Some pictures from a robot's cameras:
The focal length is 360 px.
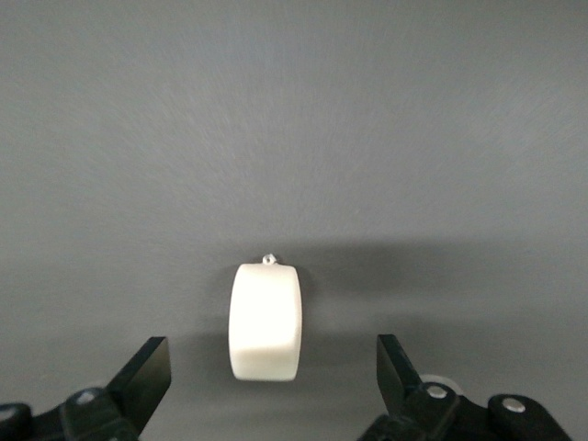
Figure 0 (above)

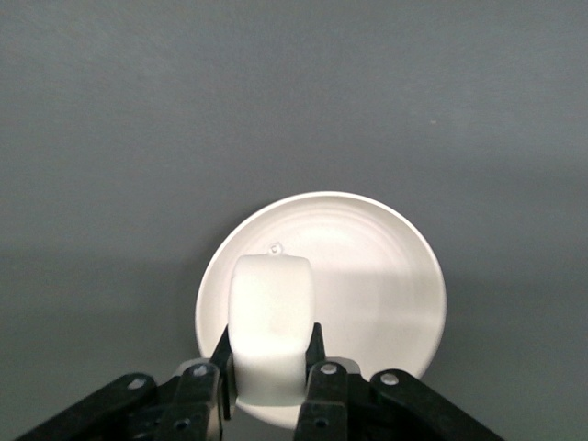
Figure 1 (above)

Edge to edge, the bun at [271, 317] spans 3.2 cm.
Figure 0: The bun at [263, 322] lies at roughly 17.2 cm from the camera.
